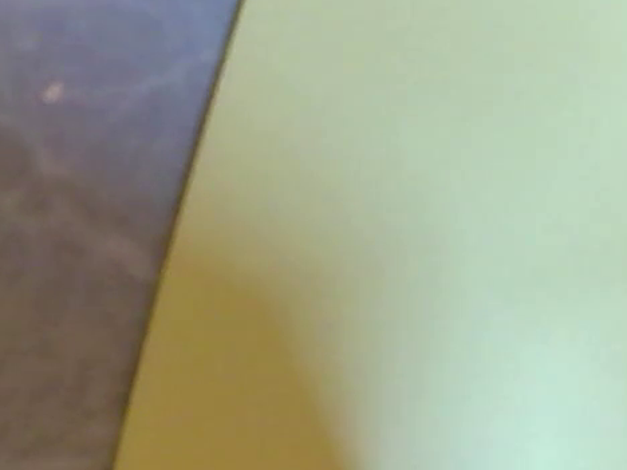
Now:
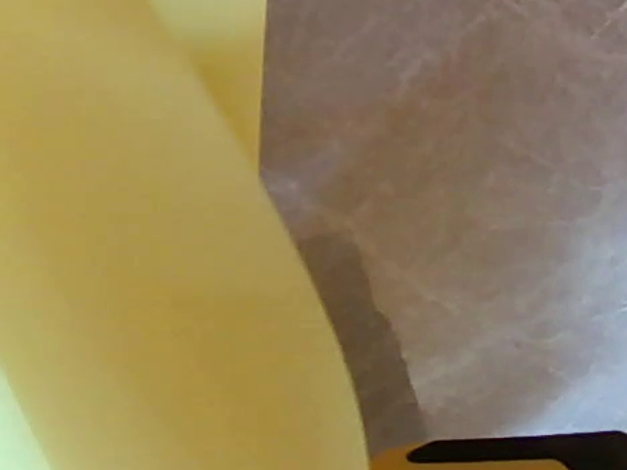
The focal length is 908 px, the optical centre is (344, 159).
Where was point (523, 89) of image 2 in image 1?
out of view
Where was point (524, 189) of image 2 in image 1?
out of view
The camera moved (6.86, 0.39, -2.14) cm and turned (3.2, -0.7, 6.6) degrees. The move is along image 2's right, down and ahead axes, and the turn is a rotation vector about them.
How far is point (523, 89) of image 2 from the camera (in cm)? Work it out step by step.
Same point in image 1: out of view, so can't triangulate
Depth by eye ≈ 17.5 cm
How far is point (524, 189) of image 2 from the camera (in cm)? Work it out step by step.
Same point in image 1: out of view, so can't triangulate
Depth by eye ≈ 17.9 cm
